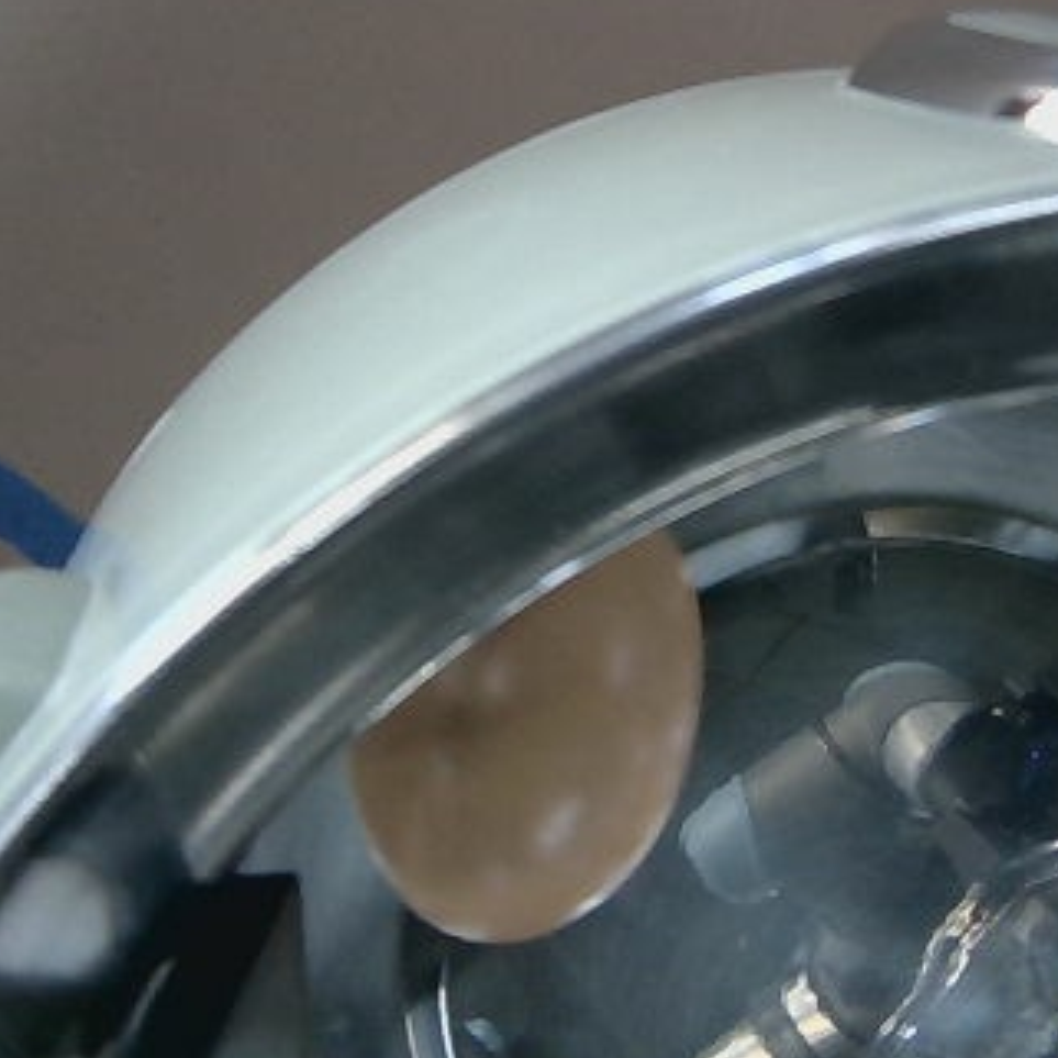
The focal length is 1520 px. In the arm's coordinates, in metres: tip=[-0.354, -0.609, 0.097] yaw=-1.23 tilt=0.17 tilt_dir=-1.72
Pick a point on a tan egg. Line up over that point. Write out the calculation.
Tan egg: pixel (515, 786)
Going straight down, the gripper lands at: (628, 600)
Error right in the picture ≈ -0.024 m
Error up in the picture ≈ 0.007 m (as if seen from straight overhead; perspective puts the point's pixel below the landing spot)
Picture right, in the arm's axes = (cos(yaw), sin(yaw)) = (cos(-1.23), sin(-1.23)) = (0.334, -0.942)
Picture up, in the arm's axes = (-sin(yaw), cos(yaw)) = (0.942, 0.334)
Move = error right * picture right + error up * picture up = -0.024 * (0.334, -0.942) + 0.007 * (0.942, 0.334) = (-0.001, 0.025) m
Target = tip + move = (-0.354, -0.609) + (-0.001, 0.025) = (-0.355, -0.584) m
Distance to move = sqrt((-0.001)^2 + 0.025^2) = 0.025 m
Lined up before moving (within 0.02 m)? 0.025 >= 0.02, so no
